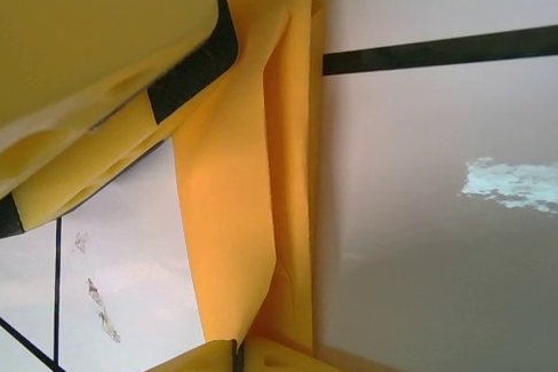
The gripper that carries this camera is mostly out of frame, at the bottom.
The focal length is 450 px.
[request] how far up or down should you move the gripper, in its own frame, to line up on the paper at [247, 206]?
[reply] 3.0 cm up
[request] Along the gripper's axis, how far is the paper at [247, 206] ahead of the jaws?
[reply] 1.3 cm
